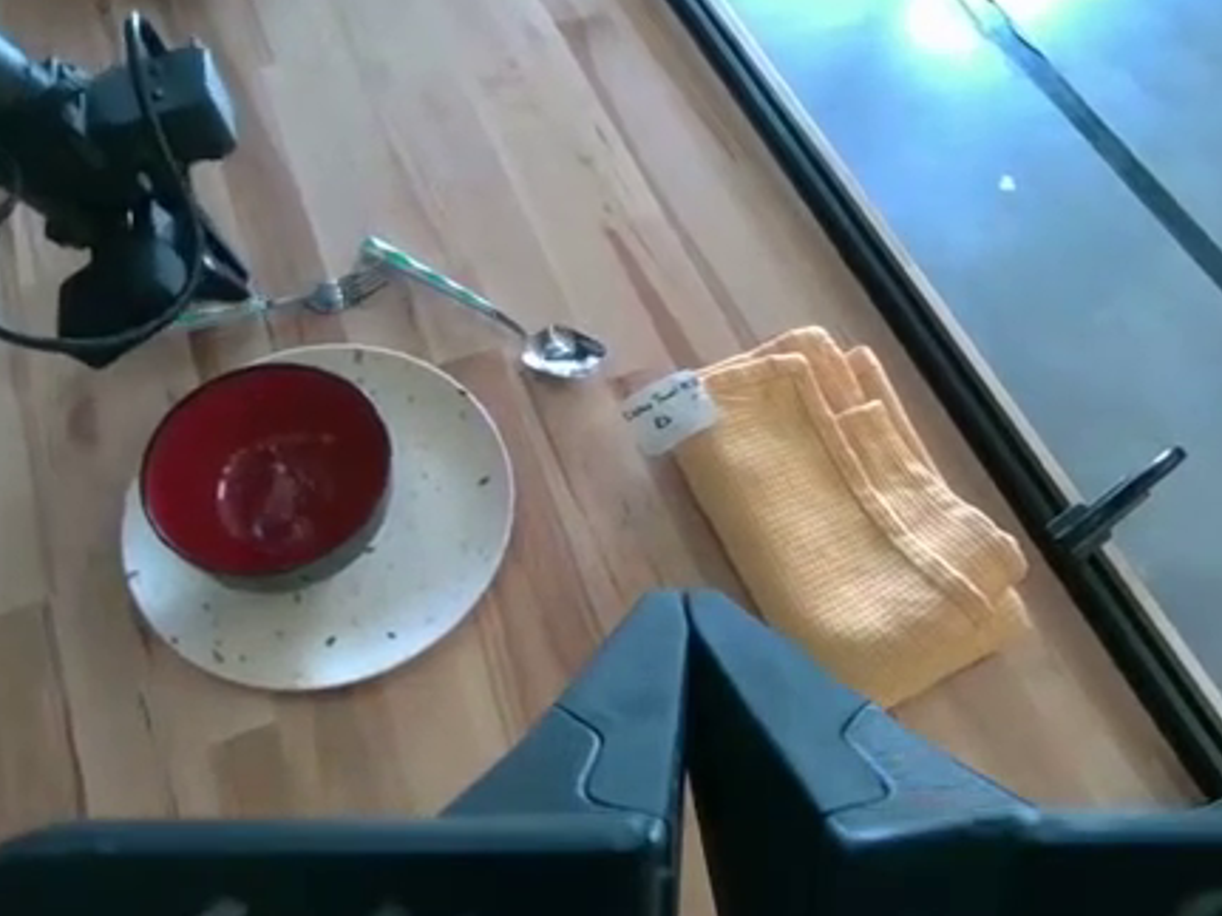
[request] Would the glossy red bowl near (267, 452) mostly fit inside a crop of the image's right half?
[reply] no
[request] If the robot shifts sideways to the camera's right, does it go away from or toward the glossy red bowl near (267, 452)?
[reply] away from
